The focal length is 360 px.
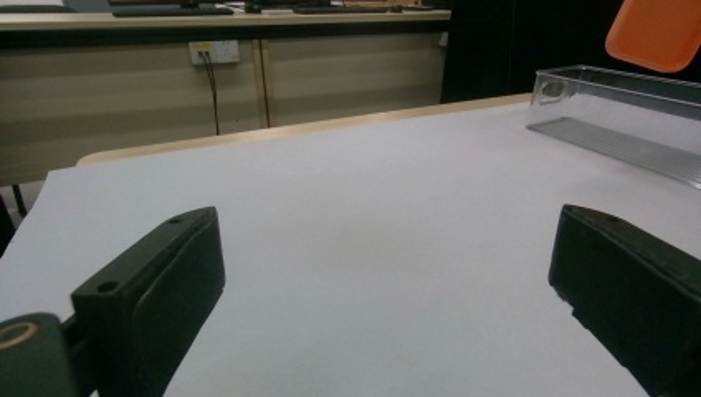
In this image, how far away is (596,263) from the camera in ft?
0.264

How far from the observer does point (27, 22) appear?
1.058 meters

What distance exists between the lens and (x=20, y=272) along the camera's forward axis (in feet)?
0.774

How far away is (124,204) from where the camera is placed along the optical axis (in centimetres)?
30.7

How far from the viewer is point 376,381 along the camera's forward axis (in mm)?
170

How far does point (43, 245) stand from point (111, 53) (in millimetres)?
1218

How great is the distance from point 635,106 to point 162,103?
1.411 metres

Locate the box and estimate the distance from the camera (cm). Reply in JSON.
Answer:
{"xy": [615, 119], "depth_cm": 38.1}

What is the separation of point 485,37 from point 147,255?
160.9 cm

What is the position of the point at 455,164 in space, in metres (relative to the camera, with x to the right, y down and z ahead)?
(0.111, -0.036, 0.381)

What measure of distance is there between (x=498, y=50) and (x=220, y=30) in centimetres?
107.0

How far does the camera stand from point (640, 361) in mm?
71

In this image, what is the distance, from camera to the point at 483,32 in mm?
1408

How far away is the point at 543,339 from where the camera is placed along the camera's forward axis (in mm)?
189

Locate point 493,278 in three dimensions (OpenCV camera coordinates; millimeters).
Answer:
(91, 51, 229)

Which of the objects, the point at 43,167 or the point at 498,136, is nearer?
the point at 498,136

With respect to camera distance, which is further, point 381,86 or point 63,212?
point 381,86
